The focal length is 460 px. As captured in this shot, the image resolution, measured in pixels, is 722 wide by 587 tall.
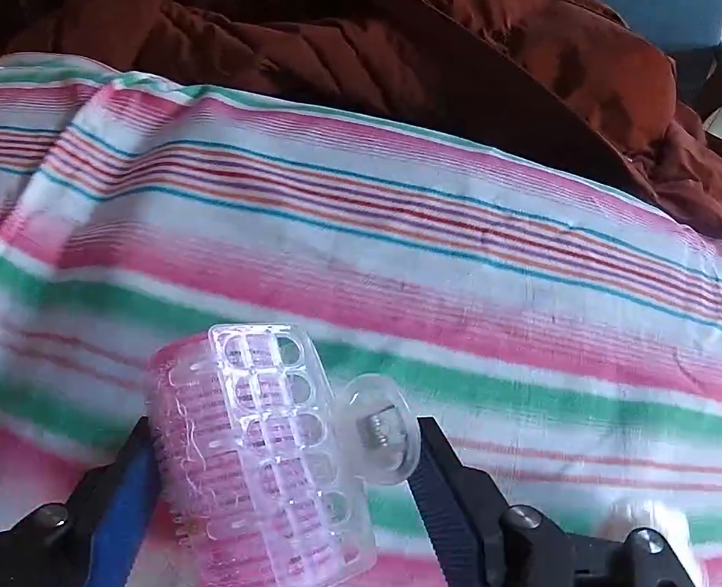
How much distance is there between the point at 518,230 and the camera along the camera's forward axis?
0.190m

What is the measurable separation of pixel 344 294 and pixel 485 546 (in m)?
0.108

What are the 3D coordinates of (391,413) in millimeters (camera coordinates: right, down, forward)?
(7, 27, 102)

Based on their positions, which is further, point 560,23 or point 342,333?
point 560,23

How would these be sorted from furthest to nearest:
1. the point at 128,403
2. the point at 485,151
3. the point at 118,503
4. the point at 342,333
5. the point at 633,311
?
the point at 485,151 > the point at 633,311 > the point at 342,333 > the point at 128,403 > the point at 118,503

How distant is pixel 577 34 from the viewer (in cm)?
26.1

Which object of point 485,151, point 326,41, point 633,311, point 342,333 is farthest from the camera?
point 326,41

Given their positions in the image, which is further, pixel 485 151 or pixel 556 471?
pixel 485 151

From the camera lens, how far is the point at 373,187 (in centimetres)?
19.1

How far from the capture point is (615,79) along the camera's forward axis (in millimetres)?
263

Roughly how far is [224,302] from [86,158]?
4.38 inches

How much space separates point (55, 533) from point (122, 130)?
200 millimetres

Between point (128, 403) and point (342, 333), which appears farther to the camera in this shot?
point (342, 333)

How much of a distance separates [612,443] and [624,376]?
0.095ft

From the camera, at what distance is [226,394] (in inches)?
3.71

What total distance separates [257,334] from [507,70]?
237 millimetres

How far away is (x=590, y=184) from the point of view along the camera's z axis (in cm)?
22.1

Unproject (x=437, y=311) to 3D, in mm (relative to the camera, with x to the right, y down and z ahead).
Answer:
(28, 6, 165)

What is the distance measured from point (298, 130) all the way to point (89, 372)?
0.459 ft

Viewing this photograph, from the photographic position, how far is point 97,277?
152 millimetres

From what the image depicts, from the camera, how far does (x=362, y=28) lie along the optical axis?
0.265 meters

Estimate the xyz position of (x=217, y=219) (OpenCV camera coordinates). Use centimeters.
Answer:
(-5.5, -2.9, 17.1)

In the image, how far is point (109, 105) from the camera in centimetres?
19.9
